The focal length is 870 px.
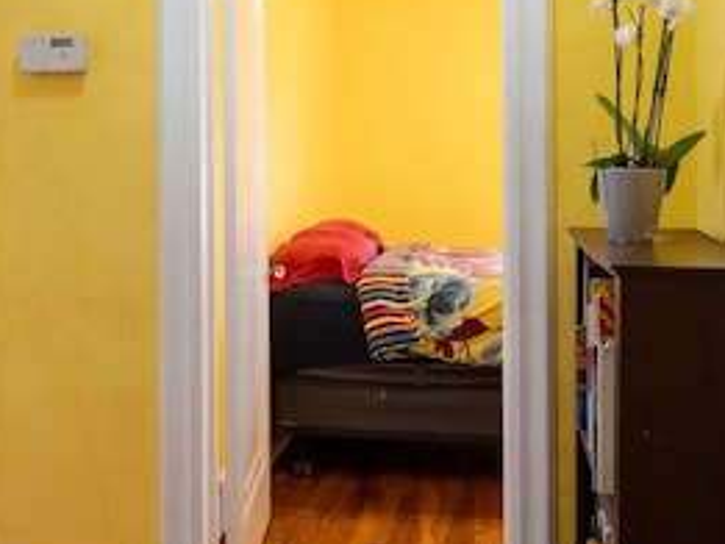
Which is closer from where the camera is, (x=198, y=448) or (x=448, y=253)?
(x=198, y=448)

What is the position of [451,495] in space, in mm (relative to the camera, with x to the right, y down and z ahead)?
(337, 867, 3580)

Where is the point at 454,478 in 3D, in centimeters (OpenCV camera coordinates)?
(37, 84, 376)

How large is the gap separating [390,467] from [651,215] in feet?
8.03

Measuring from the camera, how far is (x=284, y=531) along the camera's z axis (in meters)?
3.20

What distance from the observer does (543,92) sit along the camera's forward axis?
2.10 metres

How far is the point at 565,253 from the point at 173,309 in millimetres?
994

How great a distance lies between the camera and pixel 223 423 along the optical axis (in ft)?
8.54

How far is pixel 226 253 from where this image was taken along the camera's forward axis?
2.51m

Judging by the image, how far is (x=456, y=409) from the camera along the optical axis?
3523mm

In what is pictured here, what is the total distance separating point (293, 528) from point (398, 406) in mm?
640

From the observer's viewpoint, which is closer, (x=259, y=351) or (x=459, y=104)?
(x=259, y=351)

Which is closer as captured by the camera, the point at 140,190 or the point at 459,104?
the point at 140,190

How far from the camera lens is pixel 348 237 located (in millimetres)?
4127

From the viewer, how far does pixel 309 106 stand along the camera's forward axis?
4.70 m

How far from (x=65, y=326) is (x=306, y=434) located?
5.18ft

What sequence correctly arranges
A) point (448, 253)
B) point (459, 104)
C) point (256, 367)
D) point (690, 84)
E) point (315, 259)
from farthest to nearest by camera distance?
point (459, 104)
point (448, 253)
point (315, 259)
point (256, 367)
point (690, 84)

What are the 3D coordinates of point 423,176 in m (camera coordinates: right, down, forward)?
(0.38, -0.64, 5.66)

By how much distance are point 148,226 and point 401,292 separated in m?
1.47

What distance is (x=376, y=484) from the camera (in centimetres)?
368

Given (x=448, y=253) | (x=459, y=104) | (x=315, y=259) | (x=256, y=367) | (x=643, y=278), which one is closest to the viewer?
(x=643, y=278)

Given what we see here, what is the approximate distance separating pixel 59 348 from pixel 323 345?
1385mm

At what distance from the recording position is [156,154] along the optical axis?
7.30ft
